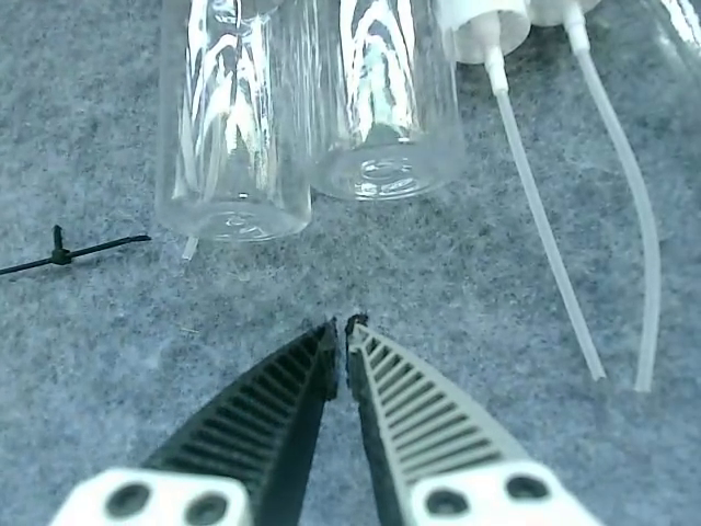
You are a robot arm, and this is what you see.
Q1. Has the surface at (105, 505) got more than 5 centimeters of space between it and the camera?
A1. Yes.

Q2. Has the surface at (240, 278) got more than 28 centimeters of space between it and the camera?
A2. No.

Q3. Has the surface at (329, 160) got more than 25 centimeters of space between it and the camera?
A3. No.

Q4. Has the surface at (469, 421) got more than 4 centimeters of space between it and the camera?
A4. Yes.

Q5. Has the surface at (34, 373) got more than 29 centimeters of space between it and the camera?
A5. No.

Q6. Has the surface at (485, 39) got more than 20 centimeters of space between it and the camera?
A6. No.

